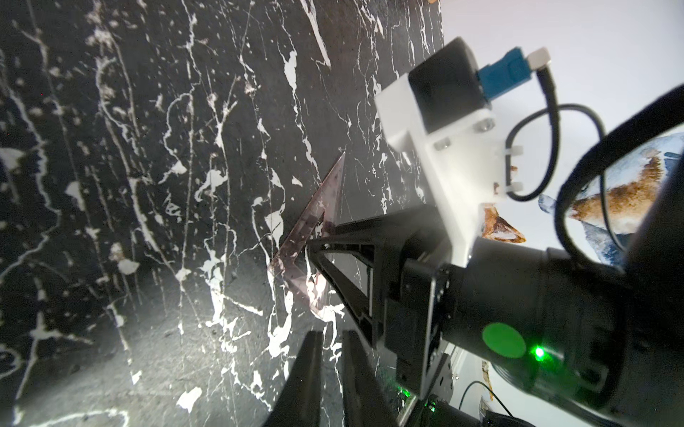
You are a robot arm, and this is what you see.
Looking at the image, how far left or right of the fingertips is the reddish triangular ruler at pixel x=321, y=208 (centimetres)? 1.0 cm to the left
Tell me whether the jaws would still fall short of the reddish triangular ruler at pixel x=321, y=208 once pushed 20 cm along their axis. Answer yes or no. No
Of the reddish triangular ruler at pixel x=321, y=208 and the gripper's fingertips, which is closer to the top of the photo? The reddish triangular ruler at pixel x=321, y=208
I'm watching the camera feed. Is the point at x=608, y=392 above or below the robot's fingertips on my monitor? Below
